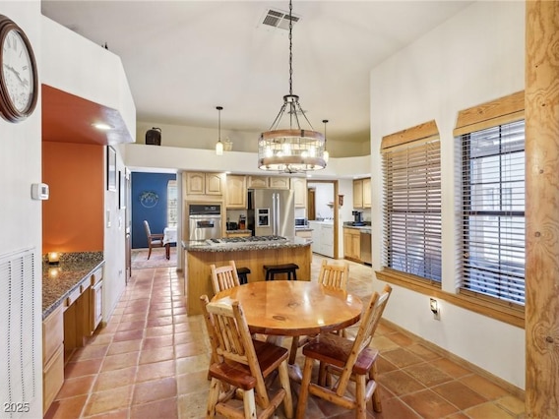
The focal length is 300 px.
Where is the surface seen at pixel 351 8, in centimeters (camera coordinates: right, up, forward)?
(60, 166, 248)

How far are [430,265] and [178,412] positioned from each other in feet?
8.06

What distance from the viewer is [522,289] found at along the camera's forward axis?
2.15 metres

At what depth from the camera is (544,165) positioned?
155cm

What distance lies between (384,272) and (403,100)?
1.88 metres

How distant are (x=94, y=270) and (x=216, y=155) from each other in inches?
125

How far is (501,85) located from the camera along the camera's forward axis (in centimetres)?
223

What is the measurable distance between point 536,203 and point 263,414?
6.36 ft

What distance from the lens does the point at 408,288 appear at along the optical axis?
10.2 ft

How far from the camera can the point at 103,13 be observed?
2.57 m

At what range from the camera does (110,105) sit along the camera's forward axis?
2347mm

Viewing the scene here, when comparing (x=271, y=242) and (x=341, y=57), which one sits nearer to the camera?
(x=341, y=57)

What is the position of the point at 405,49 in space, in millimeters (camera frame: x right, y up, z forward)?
(1311, 1653, 3094)

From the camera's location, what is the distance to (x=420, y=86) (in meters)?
2.94

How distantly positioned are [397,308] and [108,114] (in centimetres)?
334

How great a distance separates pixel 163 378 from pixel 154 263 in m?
5.42

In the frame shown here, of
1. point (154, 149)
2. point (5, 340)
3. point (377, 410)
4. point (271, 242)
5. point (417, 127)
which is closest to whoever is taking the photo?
point (5, 340)

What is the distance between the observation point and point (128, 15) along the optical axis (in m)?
2.61

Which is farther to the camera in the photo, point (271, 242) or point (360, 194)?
point (360, 194)

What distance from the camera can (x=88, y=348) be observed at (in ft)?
9.91

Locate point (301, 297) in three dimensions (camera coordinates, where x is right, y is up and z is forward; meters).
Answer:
(0.18, -0.68, 2.35)

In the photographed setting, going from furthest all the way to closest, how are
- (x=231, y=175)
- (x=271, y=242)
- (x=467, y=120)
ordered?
(x=231, y=175) → (x=271, y=242) → (x=467, y=120)
